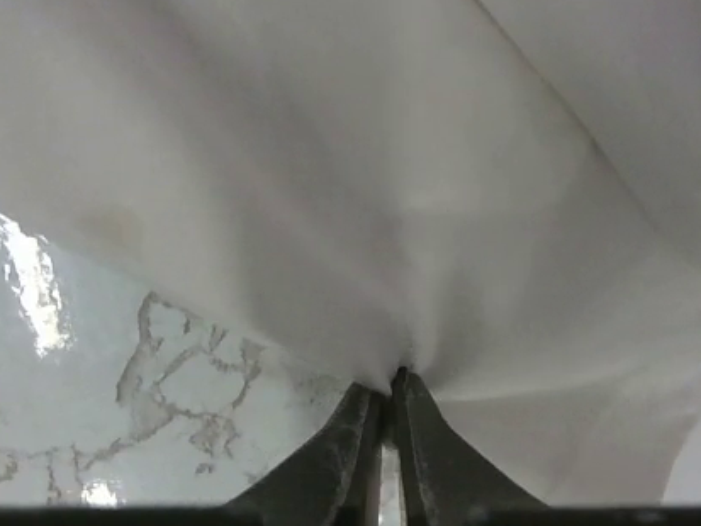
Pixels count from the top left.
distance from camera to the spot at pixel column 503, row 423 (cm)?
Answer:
The camera sees the spot at pixel column 503, row 423 at a depth of 16.2 cm.
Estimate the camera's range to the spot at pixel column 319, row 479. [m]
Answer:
Looking through the camera, the spot at pixel column 319, row 479 is about 0.086 m away.
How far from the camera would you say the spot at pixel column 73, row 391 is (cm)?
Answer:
The estimated depth of the spot at pixel column 73, row 391 from the camera is 14.0 cm.
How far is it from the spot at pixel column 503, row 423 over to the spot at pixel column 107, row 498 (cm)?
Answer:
The real-world distance between the spot at pixel column 503, row 423 and the spot at pixel column 107, row 498 is approximately 9.5 cm.
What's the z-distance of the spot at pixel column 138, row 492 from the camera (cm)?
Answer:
The distance from the camera to the spot at pixel column 138, row 492 is 15.3 cm.
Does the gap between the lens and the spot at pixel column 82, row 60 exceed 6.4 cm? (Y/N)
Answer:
Y
